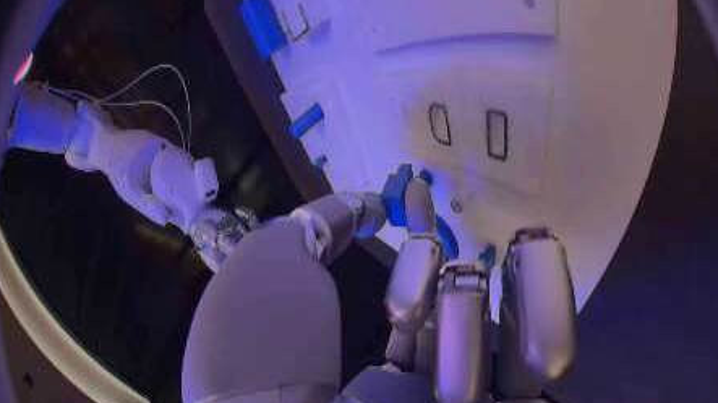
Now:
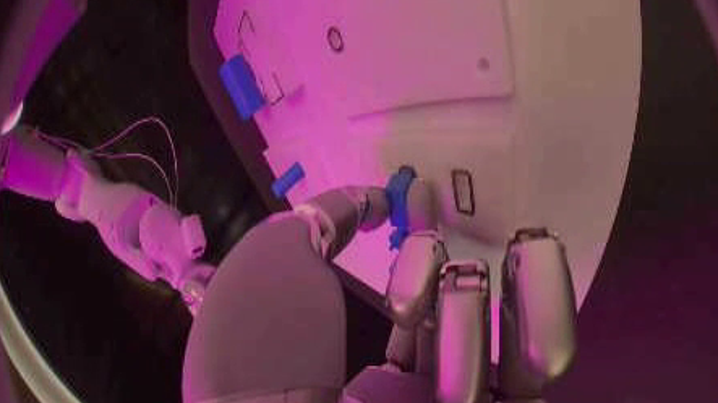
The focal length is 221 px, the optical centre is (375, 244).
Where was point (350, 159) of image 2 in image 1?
[376, 98]
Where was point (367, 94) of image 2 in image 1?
[401, 25]
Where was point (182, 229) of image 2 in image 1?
[194, 173]
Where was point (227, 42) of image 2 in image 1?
out of view
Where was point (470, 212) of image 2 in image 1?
[503, 158]
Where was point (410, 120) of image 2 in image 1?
[446, 56]
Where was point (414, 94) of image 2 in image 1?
[453, 26]
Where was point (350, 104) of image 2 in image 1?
[382, 36]
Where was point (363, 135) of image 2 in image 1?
[393, 71]
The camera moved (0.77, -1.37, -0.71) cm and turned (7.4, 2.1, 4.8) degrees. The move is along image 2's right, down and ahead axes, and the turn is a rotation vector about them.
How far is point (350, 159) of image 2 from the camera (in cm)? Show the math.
In image 1: (376, 98)
Lens distortion: too large to triangulate
Depth: about 17.0 cm
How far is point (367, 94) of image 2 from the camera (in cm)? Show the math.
In image 1: (401, 25)
Lens distortion: too large to triangulate
Depth: about 11.6 cm
